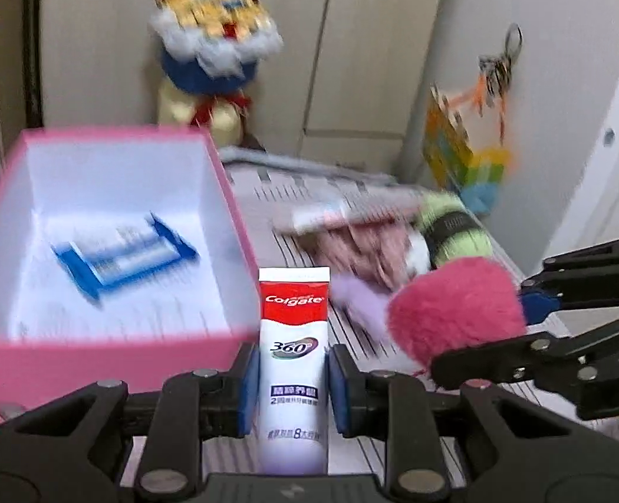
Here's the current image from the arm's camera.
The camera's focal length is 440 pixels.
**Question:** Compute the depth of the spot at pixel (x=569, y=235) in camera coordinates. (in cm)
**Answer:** That's 81.7 cm.

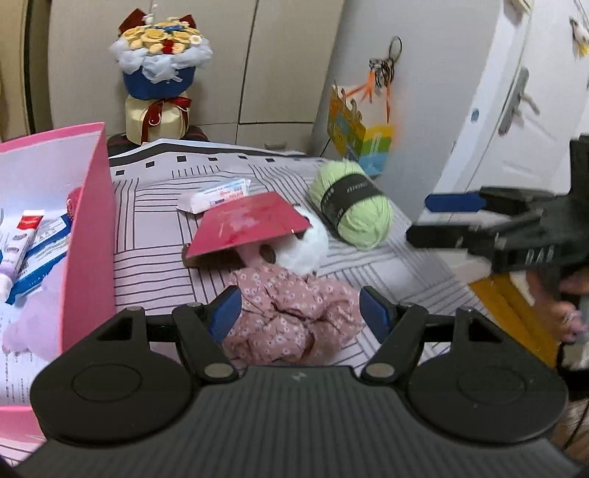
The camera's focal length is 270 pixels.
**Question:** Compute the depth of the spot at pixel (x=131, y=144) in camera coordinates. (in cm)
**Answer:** That's 66.8 cm.

